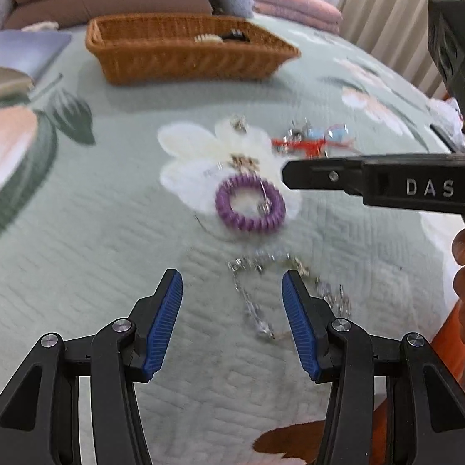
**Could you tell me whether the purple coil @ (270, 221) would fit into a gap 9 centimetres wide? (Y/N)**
Y

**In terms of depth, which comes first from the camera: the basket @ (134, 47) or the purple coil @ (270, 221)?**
purple coil

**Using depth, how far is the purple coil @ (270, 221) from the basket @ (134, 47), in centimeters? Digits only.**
21.8

